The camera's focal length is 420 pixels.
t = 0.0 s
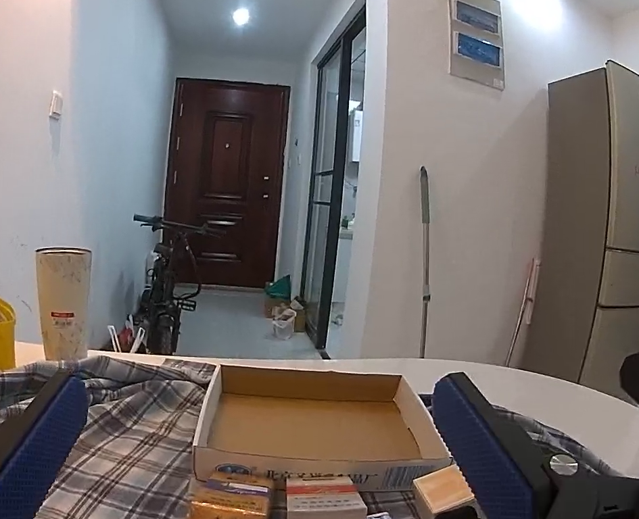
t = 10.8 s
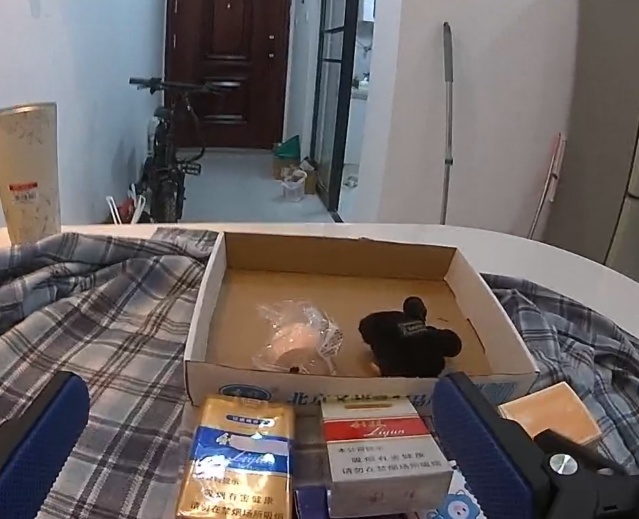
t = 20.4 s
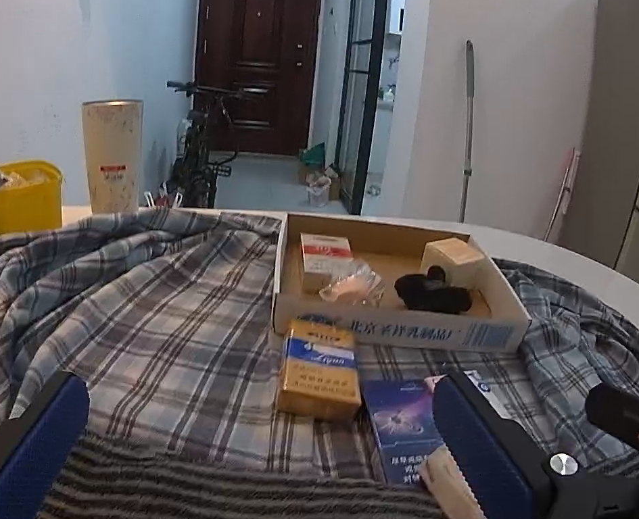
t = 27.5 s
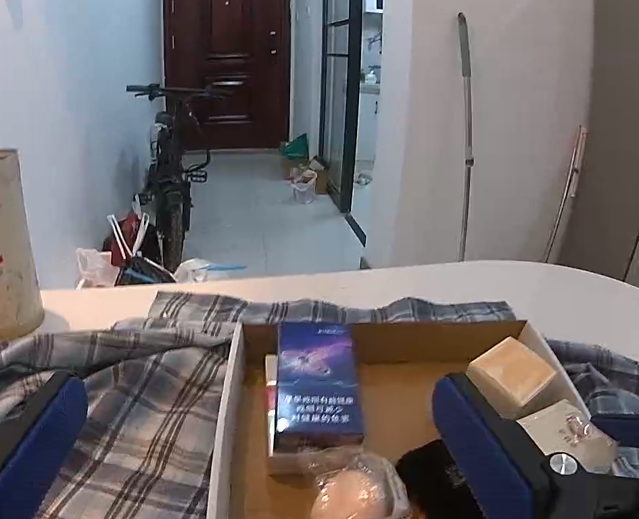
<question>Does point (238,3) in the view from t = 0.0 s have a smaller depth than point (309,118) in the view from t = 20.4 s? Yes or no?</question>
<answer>yes</answer>
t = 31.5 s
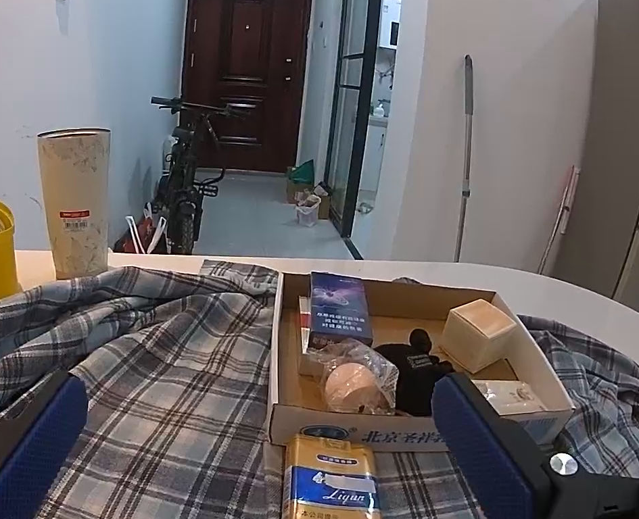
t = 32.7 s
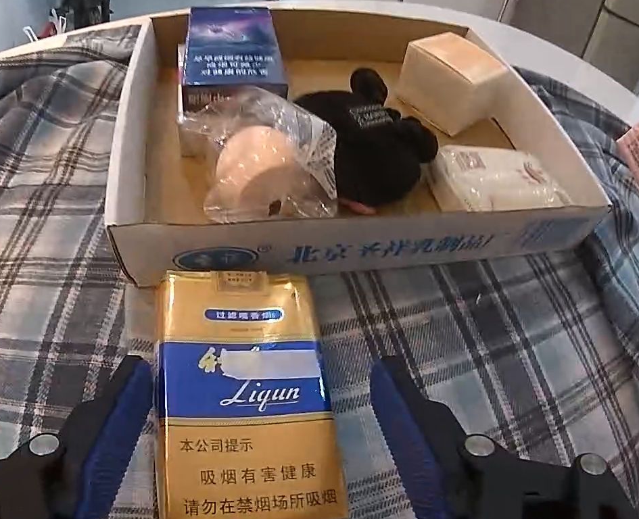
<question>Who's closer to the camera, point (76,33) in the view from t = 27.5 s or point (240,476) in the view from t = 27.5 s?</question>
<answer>point (240,476) in the view from t = 27.5 s</answer>
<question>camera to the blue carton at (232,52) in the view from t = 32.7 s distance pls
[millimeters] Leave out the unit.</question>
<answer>191</answer>
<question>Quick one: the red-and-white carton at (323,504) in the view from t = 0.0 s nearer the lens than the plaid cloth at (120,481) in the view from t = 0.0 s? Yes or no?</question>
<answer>yes</answer>
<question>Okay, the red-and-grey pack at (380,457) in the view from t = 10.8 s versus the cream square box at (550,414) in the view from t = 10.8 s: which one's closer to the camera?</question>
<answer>red-and-grey pack</answer>
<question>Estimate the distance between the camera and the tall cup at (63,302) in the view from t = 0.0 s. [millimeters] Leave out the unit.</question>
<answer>475</answer>
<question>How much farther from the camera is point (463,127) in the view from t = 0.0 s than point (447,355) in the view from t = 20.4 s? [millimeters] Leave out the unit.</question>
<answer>1403</answer>
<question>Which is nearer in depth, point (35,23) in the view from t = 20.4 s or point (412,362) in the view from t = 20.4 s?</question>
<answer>point (412,362) in the view from t = 20.4 s</answer>
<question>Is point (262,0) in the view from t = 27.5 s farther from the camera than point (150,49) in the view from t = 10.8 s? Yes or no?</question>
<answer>yes</answer>
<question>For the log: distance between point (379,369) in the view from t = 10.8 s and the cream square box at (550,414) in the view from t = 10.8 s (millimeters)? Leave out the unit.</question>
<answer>122</answer>
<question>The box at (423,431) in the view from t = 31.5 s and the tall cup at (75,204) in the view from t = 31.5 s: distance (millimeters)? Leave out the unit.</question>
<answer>383</answer>
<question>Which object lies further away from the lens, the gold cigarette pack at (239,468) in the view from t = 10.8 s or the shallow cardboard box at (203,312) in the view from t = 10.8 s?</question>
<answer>shallow cardboard box</answer>
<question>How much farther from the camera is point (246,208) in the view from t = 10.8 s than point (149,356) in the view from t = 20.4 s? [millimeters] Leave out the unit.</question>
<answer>2368</answer>
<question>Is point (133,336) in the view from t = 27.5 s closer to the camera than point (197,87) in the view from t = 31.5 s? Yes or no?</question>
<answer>yes</answer>
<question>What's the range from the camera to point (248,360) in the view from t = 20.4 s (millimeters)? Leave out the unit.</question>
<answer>313</answer>
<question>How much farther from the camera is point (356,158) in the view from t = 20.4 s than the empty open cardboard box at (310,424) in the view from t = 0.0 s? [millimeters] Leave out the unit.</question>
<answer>2378</answer>
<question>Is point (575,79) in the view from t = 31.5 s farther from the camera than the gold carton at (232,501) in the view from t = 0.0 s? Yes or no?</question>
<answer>yes</answer>
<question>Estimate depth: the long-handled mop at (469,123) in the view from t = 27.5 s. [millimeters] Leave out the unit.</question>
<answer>1429</answer>
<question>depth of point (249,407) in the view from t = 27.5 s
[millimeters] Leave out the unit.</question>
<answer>273</answer>
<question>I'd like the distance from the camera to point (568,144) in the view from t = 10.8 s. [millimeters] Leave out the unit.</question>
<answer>1692</answer>
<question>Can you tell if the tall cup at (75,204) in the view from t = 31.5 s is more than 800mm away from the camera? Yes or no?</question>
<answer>no</answer>
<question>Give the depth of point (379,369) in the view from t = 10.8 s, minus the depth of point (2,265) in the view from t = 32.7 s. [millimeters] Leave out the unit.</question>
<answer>129</answer>
